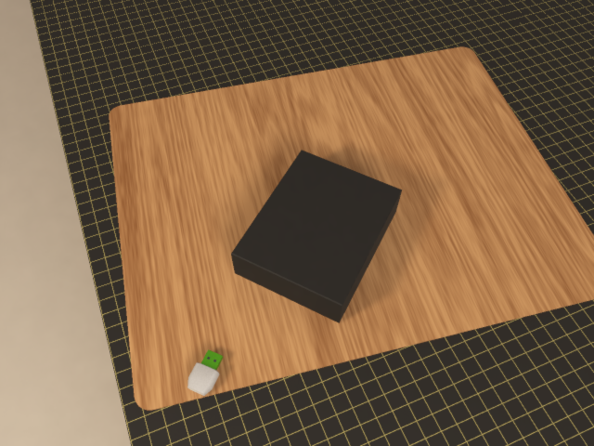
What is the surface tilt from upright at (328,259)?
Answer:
90°
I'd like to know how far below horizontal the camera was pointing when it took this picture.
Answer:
57°
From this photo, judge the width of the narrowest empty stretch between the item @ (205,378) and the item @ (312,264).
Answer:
0.065 meters
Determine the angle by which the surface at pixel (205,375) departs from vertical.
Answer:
90°
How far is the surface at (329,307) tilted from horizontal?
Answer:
90°
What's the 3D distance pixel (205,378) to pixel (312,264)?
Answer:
0.113 meters
